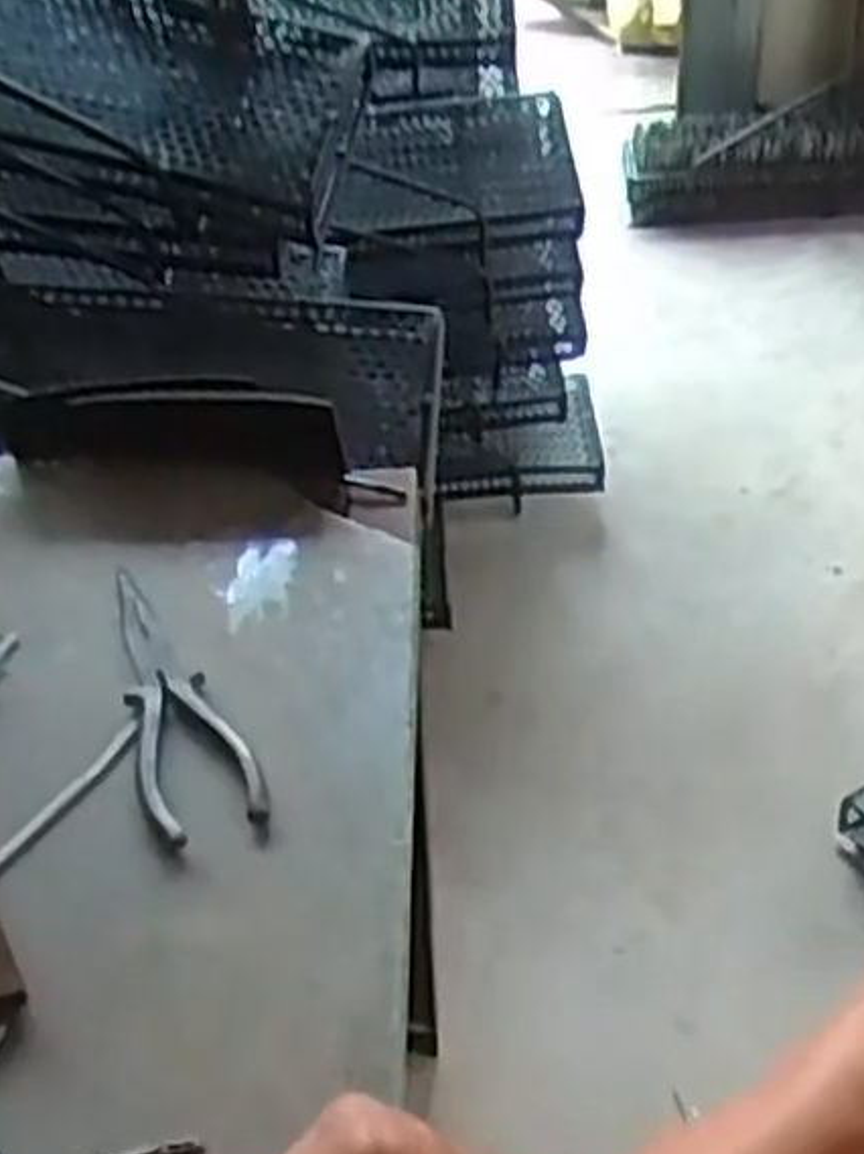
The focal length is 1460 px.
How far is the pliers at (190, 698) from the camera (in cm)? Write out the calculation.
Edge pixels: (122, 567), (178, 851)
Real size parallel to the image plane ~ 13.5 cm
Size in pixels = sqrt((178 - 122)**2 + (851 - 567)**2) = 289 px
Distance = focal length * real size / size in pixels = 1460 * 13.5 / 289 = 68.2 cm
